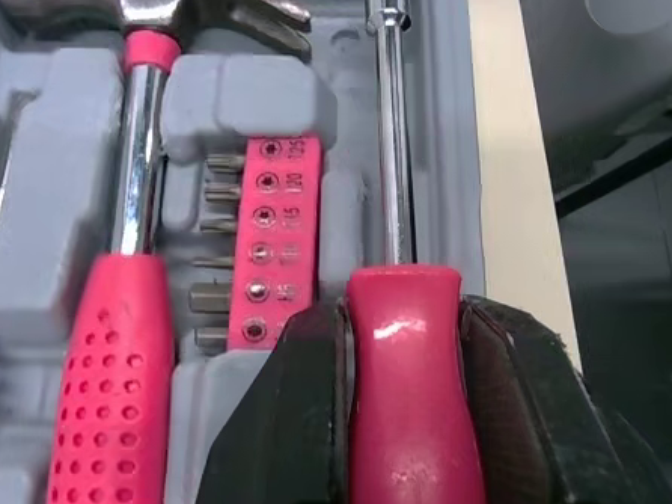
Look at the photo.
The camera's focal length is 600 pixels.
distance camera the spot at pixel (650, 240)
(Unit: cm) I'd say 85.7 centimetres.
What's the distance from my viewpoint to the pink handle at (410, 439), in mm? Estimated at 79 millimetres.
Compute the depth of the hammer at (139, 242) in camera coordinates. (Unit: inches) Depth: 4.8 inches.
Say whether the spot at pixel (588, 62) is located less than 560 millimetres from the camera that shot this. yes
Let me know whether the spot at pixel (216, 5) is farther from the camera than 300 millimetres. no
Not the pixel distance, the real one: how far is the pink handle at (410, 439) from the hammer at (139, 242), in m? The distance is about 0.071 metres.
